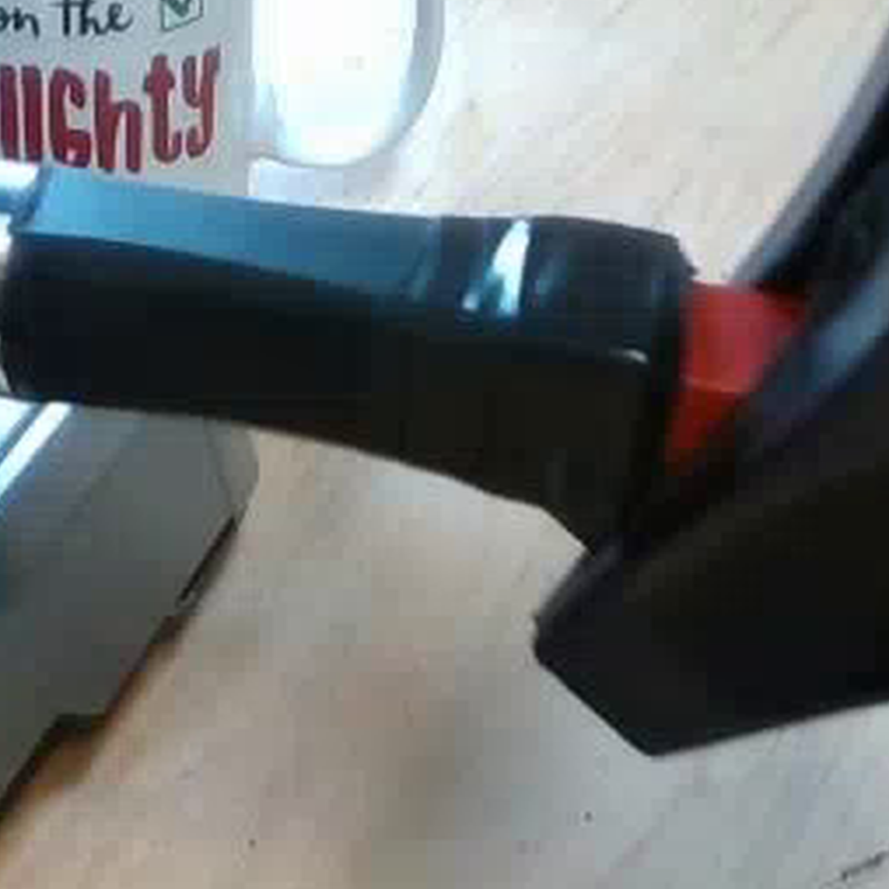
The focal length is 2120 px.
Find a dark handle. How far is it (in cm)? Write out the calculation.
Pixel: (495, 355)
Edges: (18, 231), (672, 399)
Apparent span = √((672 - 18)² + (399 - 231)²) = 675 px
True span ≈ 7.0 cm
Depth = focal length · true span / apparent span = 2120 · 7.0 / 675 = 22.0 cm
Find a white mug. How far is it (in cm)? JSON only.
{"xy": [68, 12], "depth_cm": 42.2}
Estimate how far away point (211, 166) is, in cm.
46.7
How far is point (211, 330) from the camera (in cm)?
22.2
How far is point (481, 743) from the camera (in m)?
0.38
